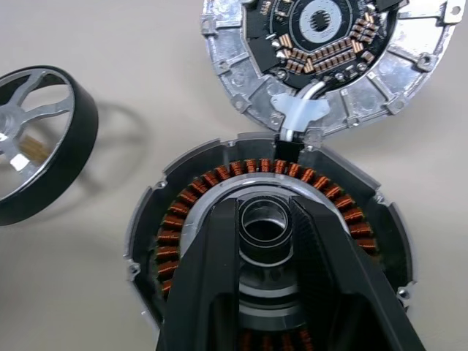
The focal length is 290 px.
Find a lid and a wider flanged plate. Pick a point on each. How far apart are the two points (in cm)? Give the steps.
Lid: pixel (314, 69), depth ≈ 11.4 cm
Wider flanged plate: pixel (376, 96), depth ≈ 11.1 cm
Offset across the image ≈ 2.6 cm
Depth offset = 11.4 - 11.1 = 0.3 cm
Straight-line distance = √(offset across the image² + depth offset²) = √(2.6² + 0.3²) = 2.6 cm
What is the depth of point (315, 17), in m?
0.110
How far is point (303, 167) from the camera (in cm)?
12.0
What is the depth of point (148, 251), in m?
0.097
